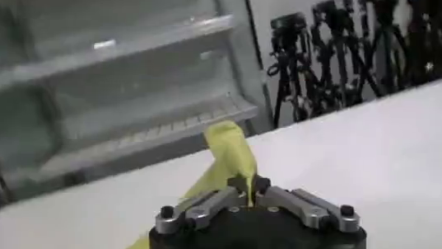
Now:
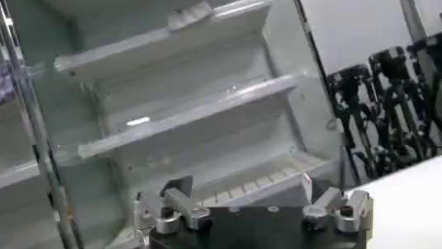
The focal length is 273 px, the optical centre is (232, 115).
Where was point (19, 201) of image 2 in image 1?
out of view
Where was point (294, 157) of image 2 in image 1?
[231, 98]
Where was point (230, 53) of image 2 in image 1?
out of view
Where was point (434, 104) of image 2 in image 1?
[371, 59]
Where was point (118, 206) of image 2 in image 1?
[49, 135]
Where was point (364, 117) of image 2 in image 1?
[299, 66]
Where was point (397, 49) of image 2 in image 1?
[345, 0]
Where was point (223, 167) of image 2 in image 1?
[161, 103]
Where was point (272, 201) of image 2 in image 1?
hidden
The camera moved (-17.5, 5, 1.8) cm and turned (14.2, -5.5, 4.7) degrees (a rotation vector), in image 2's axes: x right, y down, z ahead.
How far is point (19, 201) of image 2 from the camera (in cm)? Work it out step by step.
In image 1: out of view, so can't triangulate
Depth by eye ≈ 129.5 cm
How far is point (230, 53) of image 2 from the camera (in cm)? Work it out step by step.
In image 1: out of view, so can't triangulate
Depth by eye ≈ 143.9 cm
